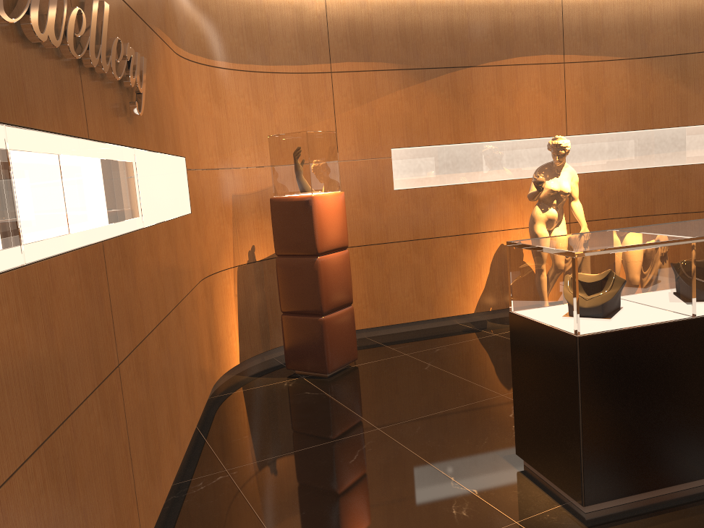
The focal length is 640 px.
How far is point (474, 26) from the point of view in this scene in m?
6.34

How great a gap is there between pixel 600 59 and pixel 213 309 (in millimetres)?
4754

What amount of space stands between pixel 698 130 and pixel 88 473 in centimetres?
683

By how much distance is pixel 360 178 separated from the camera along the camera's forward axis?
6.21 metres

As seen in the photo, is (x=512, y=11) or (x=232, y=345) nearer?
(x=232, y=345)

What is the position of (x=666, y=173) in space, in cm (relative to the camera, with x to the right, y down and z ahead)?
(338, -97, 690)

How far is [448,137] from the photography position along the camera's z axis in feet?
21.0

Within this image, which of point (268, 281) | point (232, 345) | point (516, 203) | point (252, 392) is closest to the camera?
point (252, 392)

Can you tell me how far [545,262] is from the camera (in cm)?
301

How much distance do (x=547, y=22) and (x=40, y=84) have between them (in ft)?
18.7

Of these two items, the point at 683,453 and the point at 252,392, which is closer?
the point at 683,453

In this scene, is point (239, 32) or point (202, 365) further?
point (239, 32)

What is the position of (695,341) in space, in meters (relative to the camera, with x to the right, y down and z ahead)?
(1.59, 0.36, 2.99)

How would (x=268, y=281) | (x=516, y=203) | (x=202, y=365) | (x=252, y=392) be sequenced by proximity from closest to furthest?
(x=202, y=365), (x=252, y=392), (x=268, y=281), (x=516, y=203)

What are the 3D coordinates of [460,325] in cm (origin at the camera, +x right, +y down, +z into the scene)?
(112, 64, 663)

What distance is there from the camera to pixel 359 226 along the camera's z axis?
247 inches

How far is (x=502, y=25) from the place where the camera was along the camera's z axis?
21.1ft

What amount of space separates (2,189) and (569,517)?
105 inches

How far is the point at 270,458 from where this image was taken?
3.82 meters

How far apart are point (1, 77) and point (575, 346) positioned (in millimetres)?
2402

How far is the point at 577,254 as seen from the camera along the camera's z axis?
2780 mm

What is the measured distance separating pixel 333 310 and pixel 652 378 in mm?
2798

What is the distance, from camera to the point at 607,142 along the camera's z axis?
6849mm
